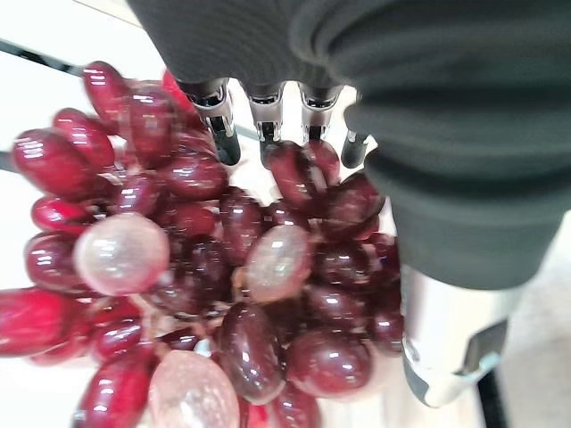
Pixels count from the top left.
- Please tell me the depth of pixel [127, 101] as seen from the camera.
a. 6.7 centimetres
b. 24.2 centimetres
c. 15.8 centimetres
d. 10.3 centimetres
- d
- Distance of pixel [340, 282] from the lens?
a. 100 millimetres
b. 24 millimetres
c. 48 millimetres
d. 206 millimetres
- a
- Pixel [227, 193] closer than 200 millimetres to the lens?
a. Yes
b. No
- a
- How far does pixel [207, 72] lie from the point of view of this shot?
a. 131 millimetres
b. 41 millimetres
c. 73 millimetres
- c
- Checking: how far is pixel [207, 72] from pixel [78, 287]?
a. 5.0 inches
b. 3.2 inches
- b
